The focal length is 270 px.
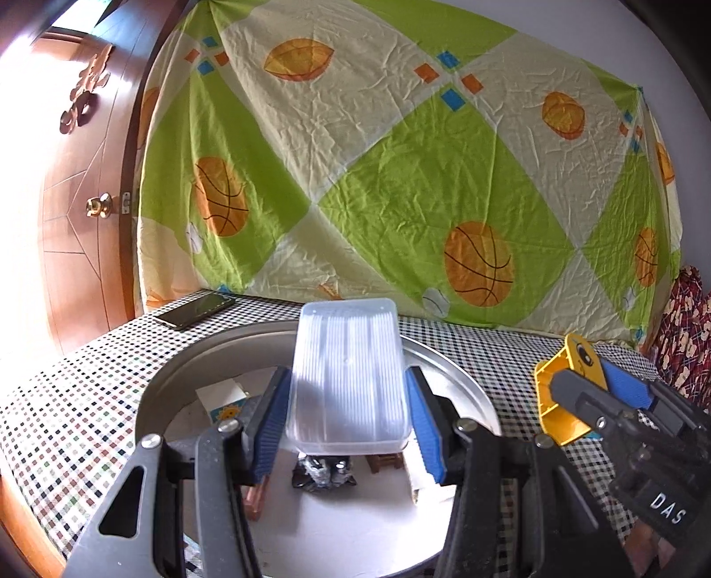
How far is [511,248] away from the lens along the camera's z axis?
438 millimetres

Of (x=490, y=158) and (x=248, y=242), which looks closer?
(x=490, y=158)

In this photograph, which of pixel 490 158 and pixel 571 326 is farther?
pixel 571 326

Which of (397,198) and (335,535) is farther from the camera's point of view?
(397,198)

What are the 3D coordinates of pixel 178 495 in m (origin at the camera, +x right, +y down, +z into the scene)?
(-0.050, 0.057, 0.054)

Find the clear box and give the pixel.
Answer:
(349, 374)

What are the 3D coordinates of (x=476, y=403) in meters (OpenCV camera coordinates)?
(0.104, 0.080, 0.192)

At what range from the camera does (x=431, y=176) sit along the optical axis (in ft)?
1.363

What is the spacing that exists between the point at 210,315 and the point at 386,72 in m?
0.548

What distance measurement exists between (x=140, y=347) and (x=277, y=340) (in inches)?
8.43

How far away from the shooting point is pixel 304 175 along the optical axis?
45.0 centimetres

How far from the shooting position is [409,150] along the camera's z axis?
1.327ft

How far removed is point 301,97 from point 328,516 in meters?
0.582

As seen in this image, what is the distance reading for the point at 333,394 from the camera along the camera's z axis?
0.114 meters

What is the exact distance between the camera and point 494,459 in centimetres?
5.8

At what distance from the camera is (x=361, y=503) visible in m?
0.152

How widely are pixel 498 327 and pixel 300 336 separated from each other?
19.85 inches

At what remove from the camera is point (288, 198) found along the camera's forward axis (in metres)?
0.470
